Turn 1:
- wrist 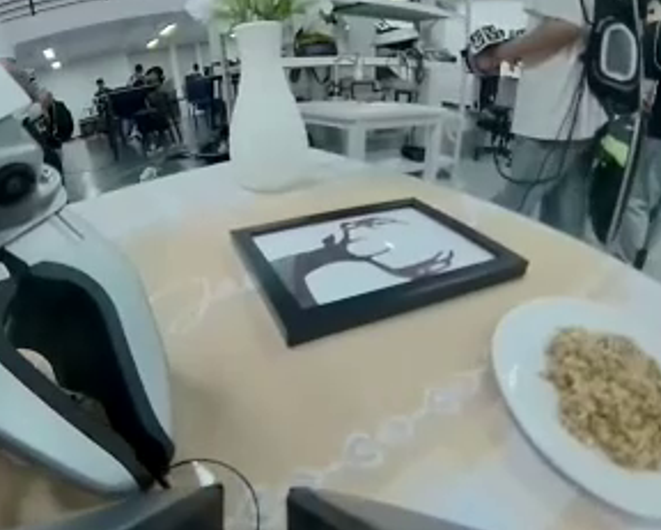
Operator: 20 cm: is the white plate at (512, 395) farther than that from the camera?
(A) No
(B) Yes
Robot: (A)
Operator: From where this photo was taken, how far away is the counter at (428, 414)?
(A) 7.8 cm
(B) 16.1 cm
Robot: (B)
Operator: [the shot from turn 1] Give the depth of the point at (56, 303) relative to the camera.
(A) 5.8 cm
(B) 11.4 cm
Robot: (B)
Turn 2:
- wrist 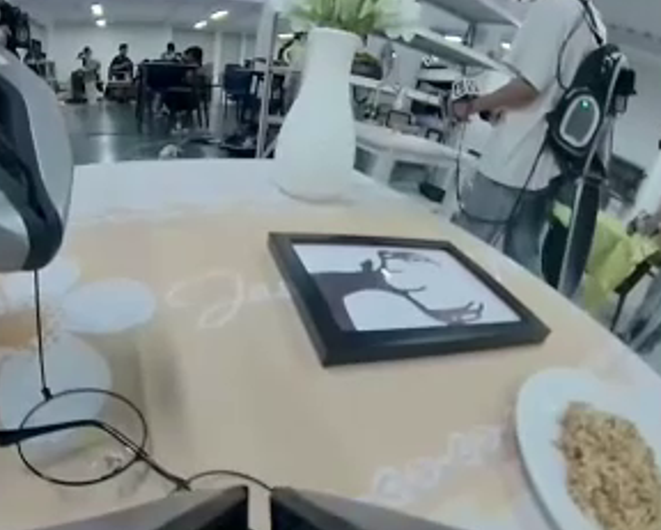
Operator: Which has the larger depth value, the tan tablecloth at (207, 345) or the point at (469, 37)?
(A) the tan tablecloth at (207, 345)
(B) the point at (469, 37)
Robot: (B)
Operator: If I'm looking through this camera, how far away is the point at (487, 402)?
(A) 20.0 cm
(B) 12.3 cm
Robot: (A)
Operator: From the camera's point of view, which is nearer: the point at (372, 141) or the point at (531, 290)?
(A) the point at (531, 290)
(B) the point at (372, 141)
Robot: (A)
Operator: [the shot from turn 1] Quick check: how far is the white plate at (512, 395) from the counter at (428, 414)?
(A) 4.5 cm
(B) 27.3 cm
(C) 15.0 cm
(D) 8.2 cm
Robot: (A)
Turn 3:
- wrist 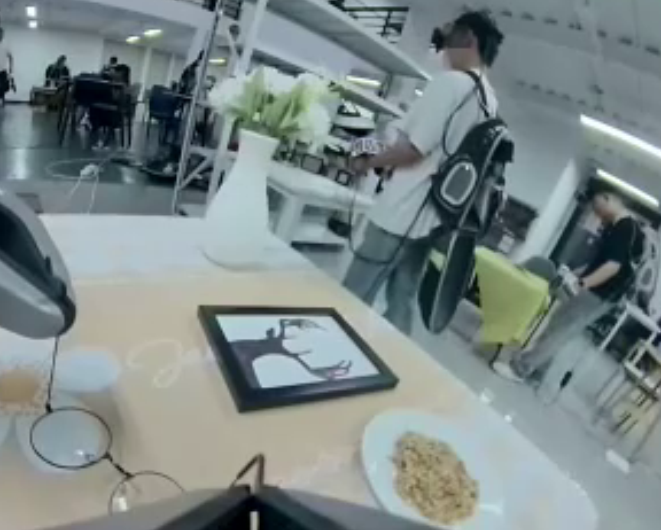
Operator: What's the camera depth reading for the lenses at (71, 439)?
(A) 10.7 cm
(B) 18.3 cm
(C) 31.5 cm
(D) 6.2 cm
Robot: (B)
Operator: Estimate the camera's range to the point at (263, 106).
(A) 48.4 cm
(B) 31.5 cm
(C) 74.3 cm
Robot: (A)
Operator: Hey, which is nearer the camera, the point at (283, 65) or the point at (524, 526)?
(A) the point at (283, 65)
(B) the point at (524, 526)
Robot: (B)
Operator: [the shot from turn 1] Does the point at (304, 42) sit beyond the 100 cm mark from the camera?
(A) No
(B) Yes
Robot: (B)
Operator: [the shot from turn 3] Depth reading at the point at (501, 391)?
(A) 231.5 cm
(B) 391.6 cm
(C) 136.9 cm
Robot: (A)
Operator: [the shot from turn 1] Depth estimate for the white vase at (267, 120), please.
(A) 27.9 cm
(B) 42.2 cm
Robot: (B)
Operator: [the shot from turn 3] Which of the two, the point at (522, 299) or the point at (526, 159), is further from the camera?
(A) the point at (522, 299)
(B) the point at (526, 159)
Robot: (B)
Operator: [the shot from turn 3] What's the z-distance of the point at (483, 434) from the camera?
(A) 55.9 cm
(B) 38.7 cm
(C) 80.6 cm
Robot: (B)
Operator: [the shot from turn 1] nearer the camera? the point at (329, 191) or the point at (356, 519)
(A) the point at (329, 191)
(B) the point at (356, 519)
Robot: (B)
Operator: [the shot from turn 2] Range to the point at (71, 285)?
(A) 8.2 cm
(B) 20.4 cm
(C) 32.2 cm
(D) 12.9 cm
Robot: (B)
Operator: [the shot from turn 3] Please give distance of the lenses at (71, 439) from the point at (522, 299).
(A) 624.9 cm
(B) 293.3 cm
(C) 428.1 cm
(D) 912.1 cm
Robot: (B)
